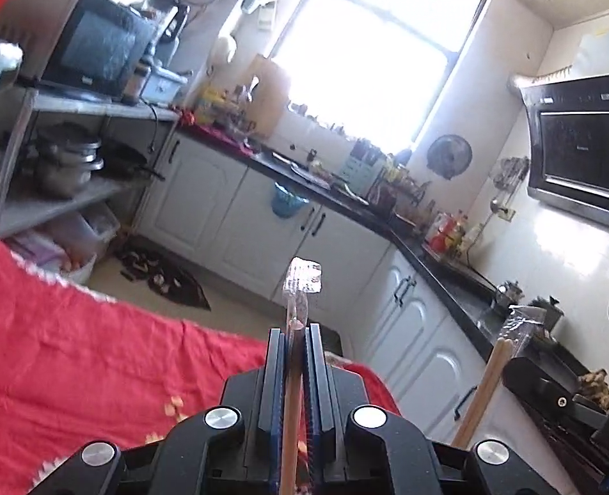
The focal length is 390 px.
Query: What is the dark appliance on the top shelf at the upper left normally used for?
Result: Heating food
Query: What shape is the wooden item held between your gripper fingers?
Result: It is long, thin and straight, like a stick.
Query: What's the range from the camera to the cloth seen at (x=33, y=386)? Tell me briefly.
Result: The camera is 0.35 metres from the cloth seen at (x=33, y=386).
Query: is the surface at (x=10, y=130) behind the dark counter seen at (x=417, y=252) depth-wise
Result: No.
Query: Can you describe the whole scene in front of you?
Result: You are in a kitchen with white cabinets, a dark countertop and a bright window, all seen at a tilt. A red cloth is spread out in the foreground, and your black gripper is holding a wooden stick with clear wrapping at its tip. Metal shelves with pots and an appliance stand on the left, and bottles and cookware line the counter.
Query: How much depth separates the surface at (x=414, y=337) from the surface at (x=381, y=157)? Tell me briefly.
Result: I'd say 1.07 metres.
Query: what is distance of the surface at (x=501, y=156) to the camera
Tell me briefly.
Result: The depth is 2.37 metres.
